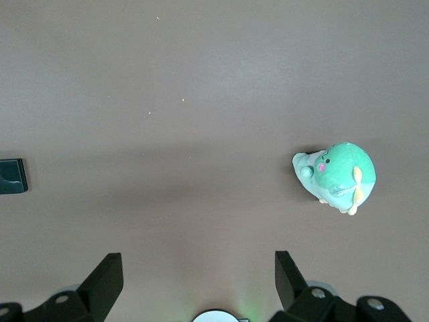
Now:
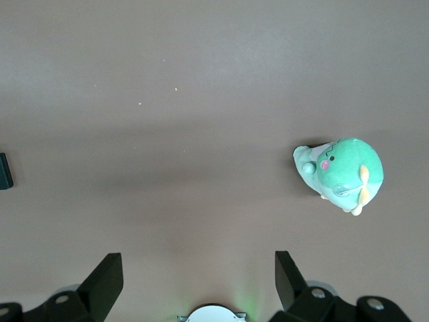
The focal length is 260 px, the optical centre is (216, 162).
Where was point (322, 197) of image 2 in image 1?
[320, 201]
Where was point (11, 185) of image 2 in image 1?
[26, 189]
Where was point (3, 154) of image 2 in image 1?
[20, 160]
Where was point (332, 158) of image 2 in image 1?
[327, 161]
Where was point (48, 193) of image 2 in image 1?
[60, 197]
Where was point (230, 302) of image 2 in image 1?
[232, 307]
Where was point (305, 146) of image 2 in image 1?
[304, 153]
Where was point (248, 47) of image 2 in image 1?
[249, 62]
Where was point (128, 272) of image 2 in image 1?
[133, 276]
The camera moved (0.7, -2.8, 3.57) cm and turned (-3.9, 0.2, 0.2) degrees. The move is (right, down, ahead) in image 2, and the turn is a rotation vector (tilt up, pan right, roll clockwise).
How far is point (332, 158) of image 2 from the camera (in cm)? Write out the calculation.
In image 1: (327, 161)
Lens distortion: small
Corrected for the turn = (327, 161) rotated by (3.9, -0.2, -0.2) degrees = (326, 143)
Shift in y = 143 − 158 = -15 px
Pixels from centre = 143 − 162 = -19 px
Depth = (focal length × move down − pixels from centre × move ahead) ÷ shift = (260 × (-2.8) − (-19) × 3.57) ÷ (-15) = (-728 − (-67.83)) ÷ (-15) = -660.17 ÷ (-15) = 44.0 cm
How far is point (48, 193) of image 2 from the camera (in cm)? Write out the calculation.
In image 1: (60, 197)
Lens distortion: small
Corrected for the turn = (60, 197) rotated by (3.9, -0.2, -0.2) degrees = (60, 180)
Shift in y = 180 − 193 = -13 px
Pixels from centre = 180 − 162 = 18 px
Depth = (focal length × move down − pixels from centre × move ahead) ÷ shift = (260 × (-2.8) − 18 × 3.57) ÷ (-13) = (-728 − 64.26) ÷ (-13) = -792.26 ÷ (-13) = 60.9 cm
